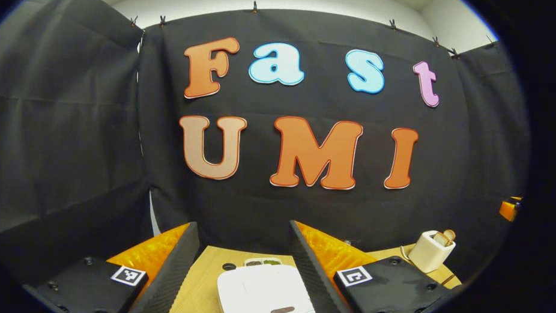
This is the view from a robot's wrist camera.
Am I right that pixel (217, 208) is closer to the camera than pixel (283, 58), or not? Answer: No
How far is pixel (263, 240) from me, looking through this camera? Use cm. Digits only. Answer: 83.1
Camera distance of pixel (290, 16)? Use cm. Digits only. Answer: 69.4
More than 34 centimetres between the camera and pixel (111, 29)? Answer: Yes
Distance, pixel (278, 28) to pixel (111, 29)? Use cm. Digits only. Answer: 82.3
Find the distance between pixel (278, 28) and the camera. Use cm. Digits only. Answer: 70.8
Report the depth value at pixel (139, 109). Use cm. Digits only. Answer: 76.5
